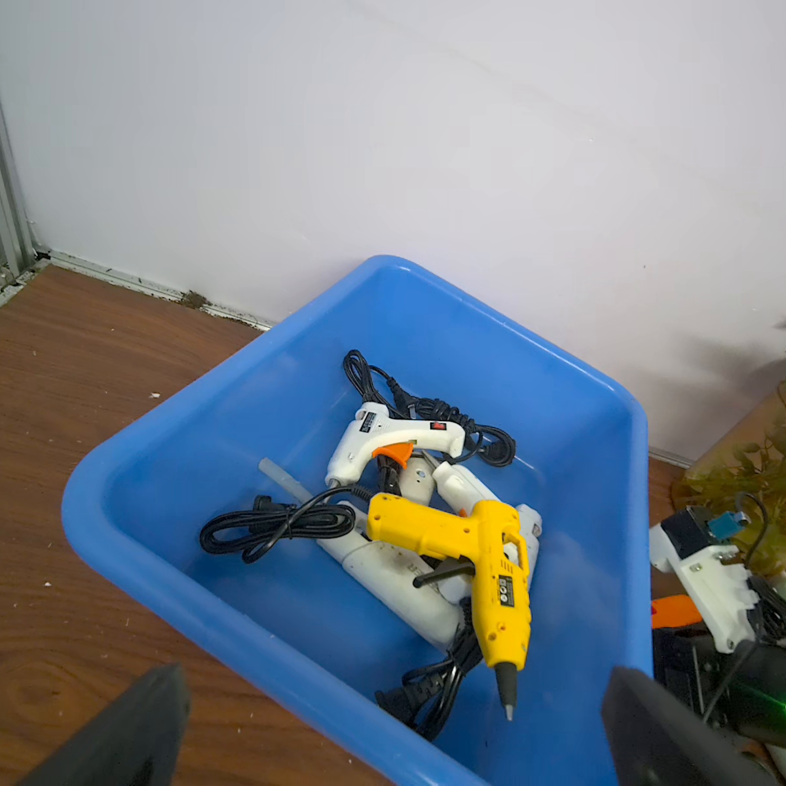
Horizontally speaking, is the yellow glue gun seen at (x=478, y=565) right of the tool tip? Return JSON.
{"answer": true}

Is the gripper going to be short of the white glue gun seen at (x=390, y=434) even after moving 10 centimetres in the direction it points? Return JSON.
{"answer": true}

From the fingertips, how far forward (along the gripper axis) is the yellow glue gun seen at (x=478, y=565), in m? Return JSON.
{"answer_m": 0.159}

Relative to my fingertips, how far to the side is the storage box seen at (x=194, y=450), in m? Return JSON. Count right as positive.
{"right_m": -0.116}

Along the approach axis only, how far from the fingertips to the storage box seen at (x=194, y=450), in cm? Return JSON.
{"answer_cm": 16.9}

